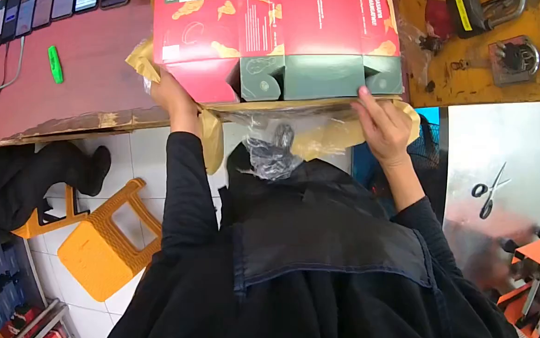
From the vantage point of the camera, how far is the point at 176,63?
351 mm

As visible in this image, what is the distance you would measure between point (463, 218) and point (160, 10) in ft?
2.382

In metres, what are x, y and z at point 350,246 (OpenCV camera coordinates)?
(0.068, 0.067, 0.232)

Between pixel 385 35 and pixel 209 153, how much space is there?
1.156ft

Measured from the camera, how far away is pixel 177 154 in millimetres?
420

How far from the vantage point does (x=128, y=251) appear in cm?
94.9

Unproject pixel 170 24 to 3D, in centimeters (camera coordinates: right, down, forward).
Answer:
(-13.9, -19.8, 34.0)

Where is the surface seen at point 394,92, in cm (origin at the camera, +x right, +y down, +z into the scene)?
(17.8, -10.5, 36.5)

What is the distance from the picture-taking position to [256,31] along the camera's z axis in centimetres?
34.7

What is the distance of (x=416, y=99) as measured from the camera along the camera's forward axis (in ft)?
1.740

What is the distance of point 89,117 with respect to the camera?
549mm

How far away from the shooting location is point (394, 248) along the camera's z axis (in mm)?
234

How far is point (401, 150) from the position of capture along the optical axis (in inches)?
15.20

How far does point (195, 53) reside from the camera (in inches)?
13.72

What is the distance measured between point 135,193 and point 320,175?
3.136 ft

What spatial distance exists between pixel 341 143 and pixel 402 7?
359 millimetres

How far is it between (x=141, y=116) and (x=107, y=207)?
2.117 feet

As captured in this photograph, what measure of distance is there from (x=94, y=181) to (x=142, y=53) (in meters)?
1.184
